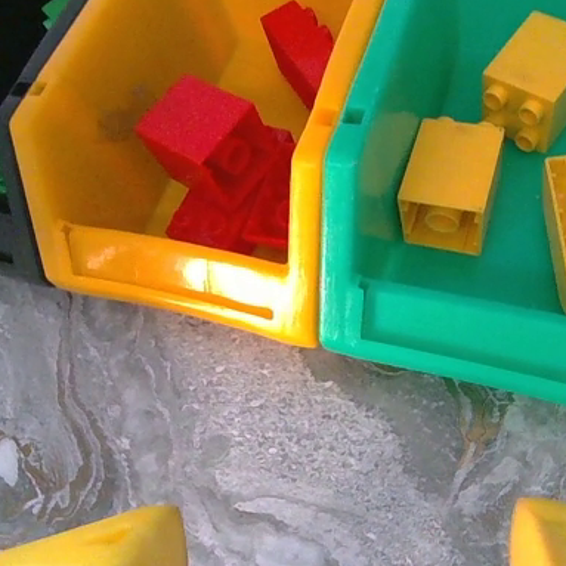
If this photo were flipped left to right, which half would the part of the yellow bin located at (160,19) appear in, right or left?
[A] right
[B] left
[A]
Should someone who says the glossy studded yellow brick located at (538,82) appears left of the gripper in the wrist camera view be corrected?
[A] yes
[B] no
[A]
